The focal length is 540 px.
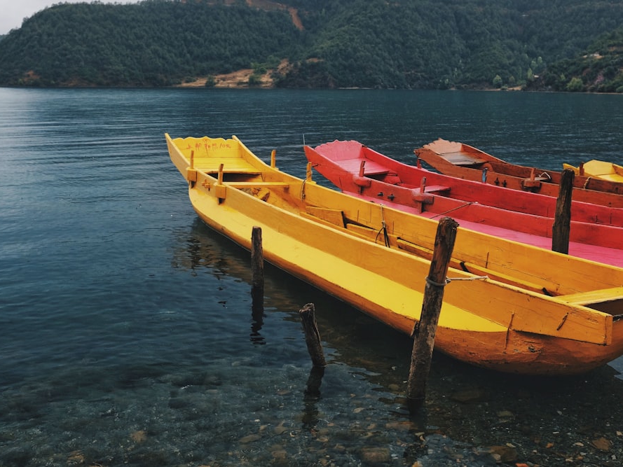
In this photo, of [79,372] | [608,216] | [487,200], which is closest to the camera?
[79,372]

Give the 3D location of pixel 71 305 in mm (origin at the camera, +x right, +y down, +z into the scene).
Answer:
(-5431, 1636, 12379)

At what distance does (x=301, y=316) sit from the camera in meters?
8.85

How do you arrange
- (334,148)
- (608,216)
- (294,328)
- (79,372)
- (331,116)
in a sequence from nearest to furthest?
(79,372), (294,328), (608,216), (334,148), (331,116)

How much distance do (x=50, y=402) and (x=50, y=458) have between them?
149 cm

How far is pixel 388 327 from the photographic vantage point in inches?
437

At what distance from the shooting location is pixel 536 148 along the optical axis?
38.5 meters

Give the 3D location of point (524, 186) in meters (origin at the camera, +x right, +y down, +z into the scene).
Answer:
(6.90, -1.52, 17.46)

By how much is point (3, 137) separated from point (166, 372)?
131ft

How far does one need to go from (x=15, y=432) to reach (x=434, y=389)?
6413 mm

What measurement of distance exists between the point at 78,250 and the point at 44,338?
19.0 feet

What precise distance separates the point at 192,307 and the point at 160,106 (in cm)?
6973

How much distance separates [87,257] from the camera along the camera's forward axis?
1565 cm

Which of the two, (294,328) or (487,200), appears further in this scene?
(487,200)

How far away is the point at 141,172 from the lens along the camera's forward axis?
94.6ft

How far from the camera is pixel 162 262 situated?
15.3m

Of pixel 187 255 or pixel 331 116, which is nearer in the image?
pixel 187 255

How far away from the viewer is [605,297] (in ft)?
27.4

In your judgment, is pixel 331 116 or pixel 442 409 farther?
pixel 331 116

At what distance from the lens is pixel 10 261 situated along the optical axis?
1527 centimetres

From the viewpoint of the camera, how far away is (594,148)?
126ft

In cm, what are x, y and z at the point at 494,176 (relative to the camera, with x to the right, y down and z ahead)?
(641, -199, 1891)

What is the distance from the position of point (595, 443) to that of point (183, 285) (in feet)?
31.5
